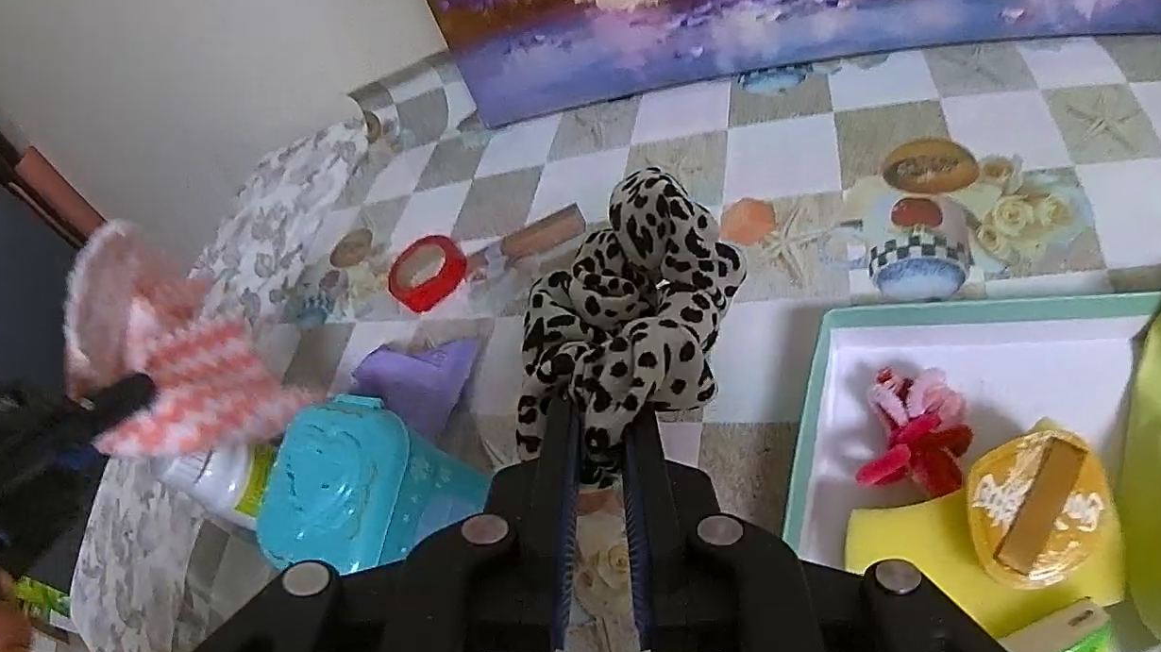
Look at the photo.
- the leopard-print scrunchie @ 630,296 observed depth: 140 millimetres
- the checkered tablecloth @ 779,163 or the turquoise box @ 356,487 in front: the turquoise box
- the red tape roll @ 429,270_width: 55 millimetres
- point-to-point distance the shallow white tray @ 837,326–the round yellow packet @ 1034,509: 114 millimetres
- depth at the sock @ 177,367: 222 millimetres
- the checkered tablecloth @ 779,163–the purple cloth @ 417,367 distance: 232 millimetres
